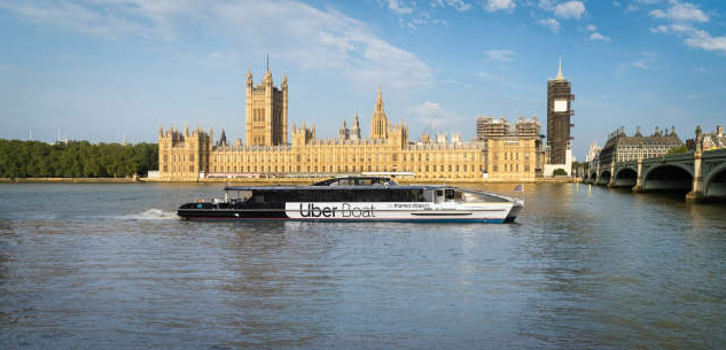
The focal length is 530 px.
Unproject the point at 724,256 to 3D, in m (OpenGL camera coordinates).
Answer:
(14.89, -3.36, -21.96)

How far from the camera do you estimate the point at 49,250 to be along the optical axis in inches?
910

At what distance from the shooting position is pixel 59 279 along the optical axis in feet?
56.4

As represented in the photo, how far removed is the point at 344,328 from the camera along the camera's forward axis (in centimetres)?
1206

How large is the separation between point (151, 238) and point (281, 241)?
6870 millimetres

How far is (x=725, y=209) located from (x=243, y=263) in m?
42.1

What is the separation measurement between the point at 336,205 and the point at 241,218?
6.31 metres

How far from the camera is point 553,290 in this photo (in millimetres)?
15724

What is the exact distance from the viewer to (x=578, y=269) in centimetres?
1927

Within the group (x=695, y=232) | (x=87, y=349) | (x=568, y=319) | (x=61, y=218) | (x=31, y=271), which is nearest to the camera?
(x=87, y=349)

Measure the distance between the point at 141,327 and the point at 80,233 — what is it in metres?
19.7

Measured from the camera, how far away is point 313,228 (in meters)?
31.1

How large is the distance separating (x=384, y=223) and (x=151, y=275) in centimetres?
1805

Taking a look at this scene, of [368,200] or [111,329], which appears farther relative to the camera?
[368,200]

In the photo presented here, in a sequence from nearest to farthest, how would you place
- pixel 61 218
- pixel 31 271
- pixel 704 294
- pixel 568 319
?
pixel 568 319 < pixel 704 294 < pixel 31 271 < pixel 61 218

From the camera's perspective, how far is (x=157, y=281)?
16816 mm

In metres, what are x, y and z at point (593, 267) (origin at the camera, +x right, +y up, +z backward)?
(8.43, -3.40, -19.50)

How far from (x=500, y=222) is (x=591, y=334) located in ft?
72.1

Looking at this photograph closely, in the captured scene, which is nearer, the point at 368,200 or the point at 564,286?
the point at 564,286

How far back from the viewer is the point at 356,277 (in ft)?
57.4

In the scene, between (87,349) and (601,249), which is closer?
(87,349)

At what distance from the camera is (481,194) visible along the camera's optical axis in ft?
113

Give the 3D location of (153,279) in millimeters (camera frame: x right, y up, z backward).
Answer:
(-6762, -3364, -17191)
